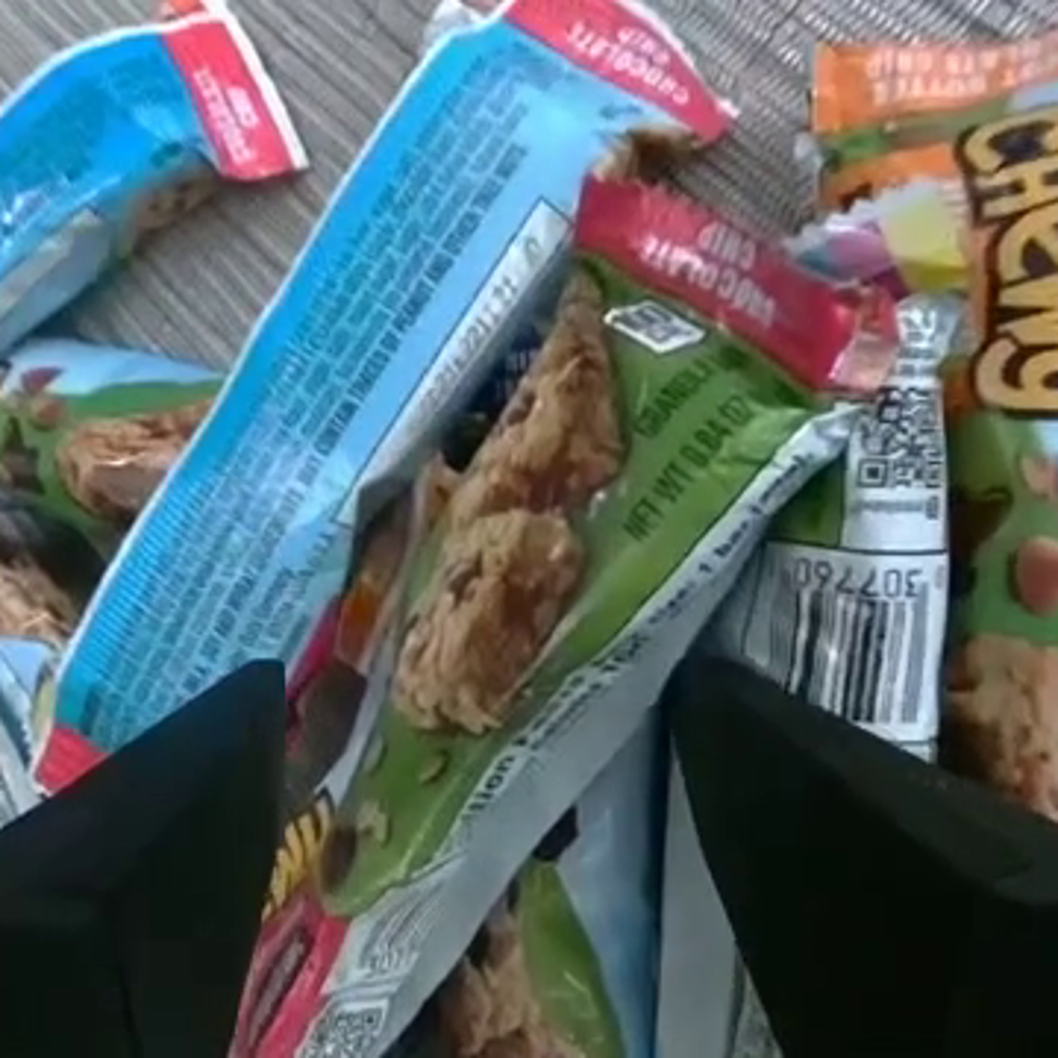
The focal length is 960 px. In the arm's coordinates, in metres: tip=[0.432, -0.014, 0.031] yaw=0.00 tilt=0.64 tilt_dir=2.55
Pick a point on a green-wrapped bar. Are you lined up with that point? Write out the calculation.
Green-wrapped bar: pixel (524, 559)
Where the gripper would land if lowered straight down: (486, 693)
Offset right in the picture ≈ 0.006 m
Offset up in the picture ≈ 0.016 m
Picture right, in the arm's axes = (cos(yaw), sin(yaw)) = (cos(0.00), sin(0.00)) = (1.000, 0.000)
Picture up, in the arm's axes = (-sin(yaw), cos(yaw)) = (0.000, 1.000)
Move = offset right × picture right + offset up × picture up = 0.006 × (1.000, 0.000) + 0.016 × (0.000, 1.000) = (0.006, 0.016) m
New position = tip + move = (0.432, -0.014) + (0.006, 0.016) = (0.438, 0.002) m
Distance to move = √(0.006² + 0.016²) = 0.017 m
Lined up (within 0.02 m)? 0.017 < 0.02, so yes
